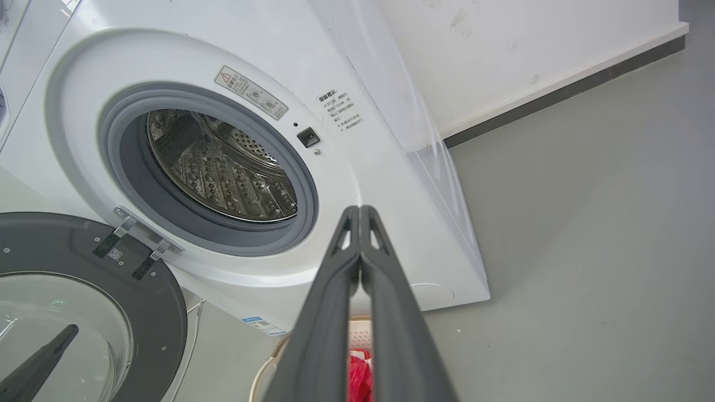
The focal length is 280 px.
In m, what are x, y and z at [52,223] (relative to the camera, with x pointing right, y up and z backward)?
(-0.495, -0.044, -0.428)

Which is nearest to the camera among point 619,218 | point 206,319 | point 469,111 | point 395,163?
point 395,163

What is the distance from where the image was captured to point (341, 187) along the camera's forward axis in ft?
1.322

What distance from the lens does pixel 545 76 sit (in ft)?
2.614

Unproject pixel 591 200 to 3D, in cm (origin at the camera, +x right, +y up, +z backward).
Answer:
(51.4, -1.0, -58.3)

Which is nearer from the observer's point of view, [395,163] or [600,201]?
[395,163]

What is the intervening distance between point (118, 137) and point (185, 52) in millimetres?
201

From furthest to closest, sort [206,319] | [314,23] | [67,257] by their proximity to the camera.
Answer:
[206,319], [67,257], [314,23]

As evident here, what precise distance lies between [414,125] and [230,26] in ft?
1.031

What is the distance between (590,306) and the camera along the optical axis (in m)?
0.459

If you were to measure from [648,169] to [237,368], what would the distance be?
117.3cm

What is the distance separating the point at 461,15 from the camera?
73.0 centimetres

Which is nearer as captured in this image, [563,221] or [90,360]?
[90,360]

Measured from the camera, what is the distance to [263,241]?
540 millimetres

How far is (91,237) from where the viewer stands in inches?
18.16

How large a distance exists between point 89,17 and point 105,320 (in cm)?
49.0

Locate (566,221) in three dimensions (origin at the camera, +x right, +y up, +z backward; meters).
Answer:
(0.458, -0.054, -0.585)

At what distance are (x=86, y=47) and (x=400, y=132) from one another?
0.377m

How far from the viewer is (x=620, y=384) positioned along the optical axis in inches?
14.61

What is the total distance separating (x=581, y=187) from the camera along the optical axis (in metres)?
0.616

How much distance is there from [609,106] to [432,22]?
1.751 feet

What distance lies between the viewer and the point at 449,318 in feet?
1.908
